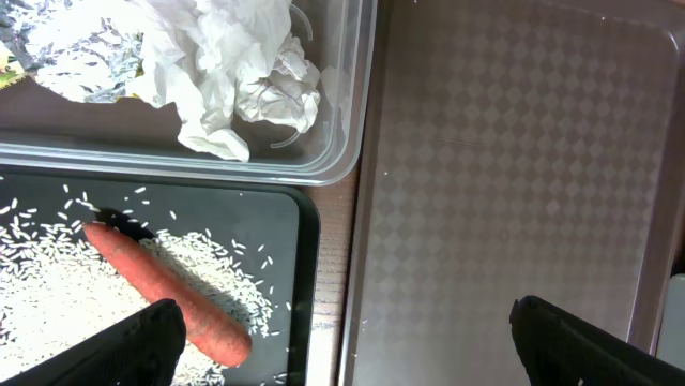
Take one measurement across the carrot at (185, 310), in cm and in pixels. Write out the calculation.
True size ≈ 13.1 cm
Endpoints: (84, 231), (246, 358)
Apparent size = √((246 - 84)² + (358 - 231)²) = 206 px
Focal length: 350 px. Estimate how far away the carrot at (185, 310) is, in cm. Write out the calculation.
Depth = focal length × true size / apparent size = 350 × 13.1 / 206 = 22.3 cm
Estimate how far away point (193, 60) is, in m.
0.18
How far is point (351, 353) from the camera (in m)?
0.28
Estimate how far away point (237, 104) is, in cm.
19.1
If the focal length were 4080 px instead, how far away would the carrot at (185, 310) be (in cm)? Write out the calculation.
Depth = focal length × true size / apparent size = 4080 × 13.1 / 206 = 259.5 cm
